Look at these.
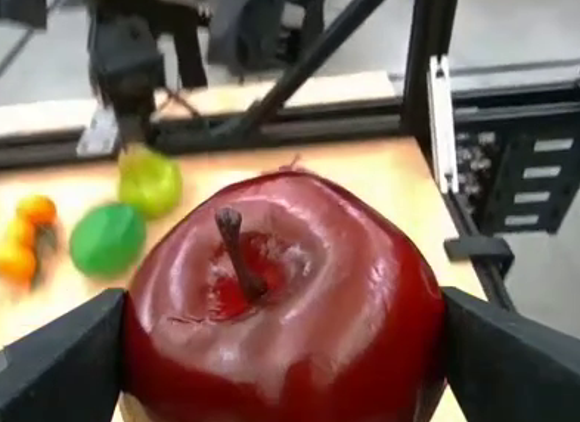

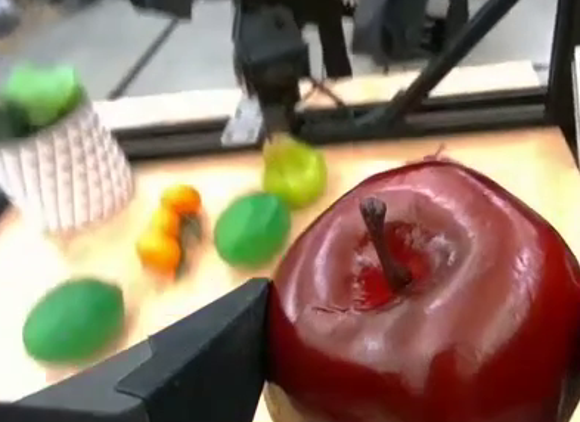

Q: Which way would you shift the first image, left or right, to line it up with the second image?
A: right
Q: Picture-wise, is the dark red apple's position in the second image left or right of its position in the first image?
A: right
